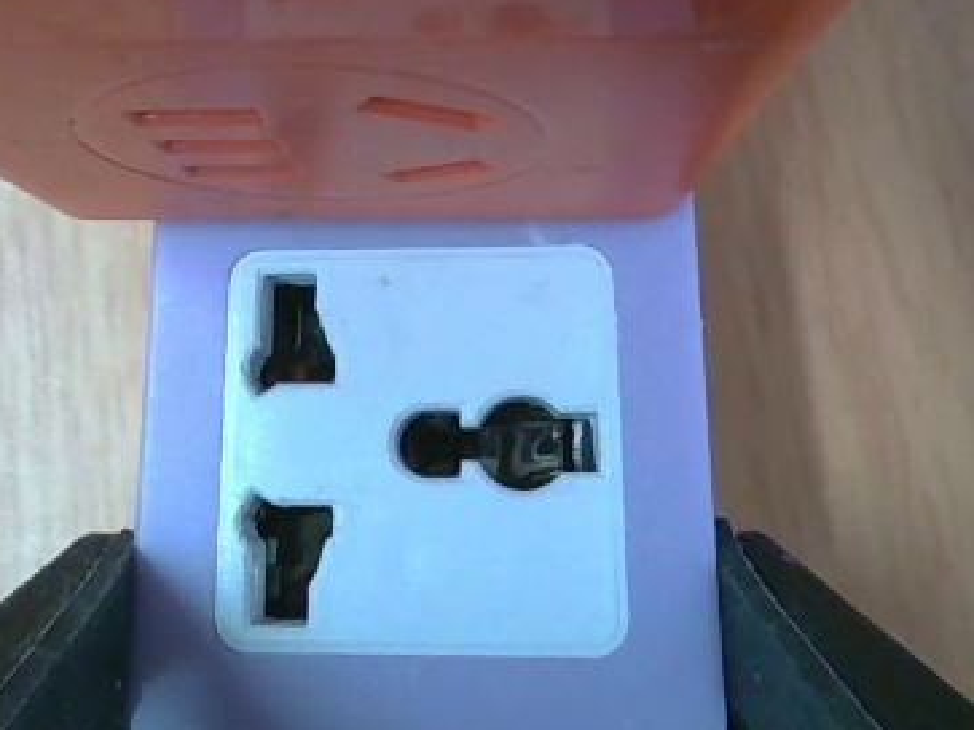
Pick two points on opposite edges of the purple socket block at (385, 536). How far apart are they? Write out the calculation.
Physical size ≈ 4.7 cm
Endpoints: (139, 546), (713, 524)
Size in pixels = sqrt((713 - 139)^2 + (546 - 524)^2) = 574 px
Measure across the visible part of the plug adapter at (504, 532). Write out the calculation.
Physical size ≈ 4.7 cm
Endpoints: (137, 544), (708, 526)
Size in pixels = sqrt((708 - 137)^2 + (544 - 526)^2) = 571 px
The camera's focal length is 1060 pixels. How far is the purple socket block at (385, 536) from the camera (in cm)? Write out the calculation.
Depth = focal length * physical size / size in pixels = 1060 * 4.7 / 574 = 8.7 cm
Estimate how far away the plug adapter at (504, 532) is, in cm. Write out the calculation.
Depth = focal length * physical size / size in pixels = 1060 * 4.7 / 571 = 8.7 cm
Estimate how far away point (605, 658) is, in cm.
8.1
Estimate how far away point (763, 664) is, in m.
0.066
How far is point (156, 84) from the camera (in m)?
0.062
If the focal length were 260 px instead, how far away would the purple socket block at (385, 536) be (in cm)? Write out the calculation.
Depth = focal length * physical size / size in pixels = 260 * 4.7 / 574 = 2.1 cm
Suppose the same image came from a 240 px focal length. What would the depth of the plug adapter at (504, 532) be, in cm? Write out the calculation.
Depth = focal length * physical size / size in pixels = 240 * 4.7 / 571 = 2.0 cm
